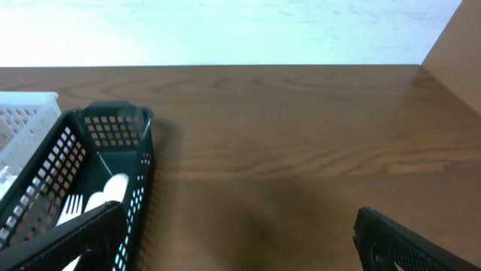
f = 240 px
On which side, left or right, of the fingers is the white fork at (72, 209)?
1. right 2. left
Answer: 2. left
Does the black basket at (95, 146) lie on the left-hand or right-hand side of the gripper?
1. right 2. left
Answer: 2. left
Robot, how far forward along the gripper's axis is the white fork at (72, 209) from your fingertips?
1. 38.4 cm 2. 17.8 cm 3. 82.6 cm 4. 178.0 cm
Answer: 2. 17.8 cm
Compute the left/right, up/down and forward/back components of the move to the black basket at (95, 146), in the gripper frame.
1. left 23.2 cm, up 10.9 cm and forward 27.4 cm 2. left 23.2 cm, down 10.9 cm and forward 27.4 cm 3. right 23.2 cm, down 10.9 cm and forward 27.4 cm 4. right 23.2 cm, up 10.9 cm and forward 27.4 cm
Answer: 2. left 23.2 cm, down 10.9 cm and forward 27.4 cm
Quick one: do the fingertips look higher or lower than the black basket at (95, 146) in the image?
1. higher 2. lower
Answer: 2. lower
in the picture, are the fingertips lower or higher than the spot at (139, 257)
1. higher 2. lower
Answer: 1. higher
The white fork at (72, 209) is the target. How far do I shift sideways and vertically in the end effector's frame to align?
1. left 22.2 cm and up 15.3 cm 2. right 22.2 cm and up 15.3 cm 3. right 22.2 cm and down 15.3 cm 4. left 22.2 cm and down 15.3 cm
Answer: 4. left 22.2 cm and down 15.3 cm
